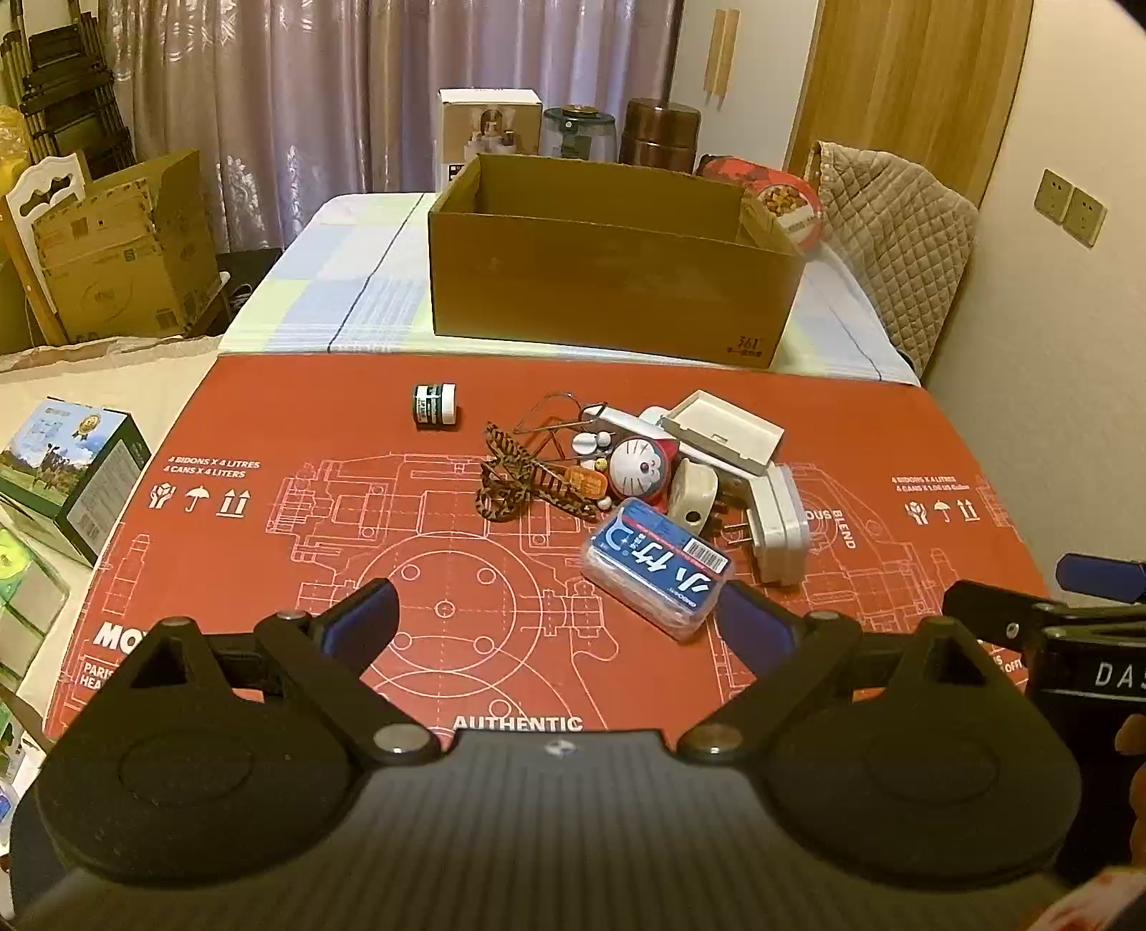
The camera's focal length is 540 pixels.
Relative to the white plug adapter, is steering to the right a move away from or toward it?
Toward.
If you covered the left half of this photo with your hand, would most of the white plug adapter still be visible?
Yes.
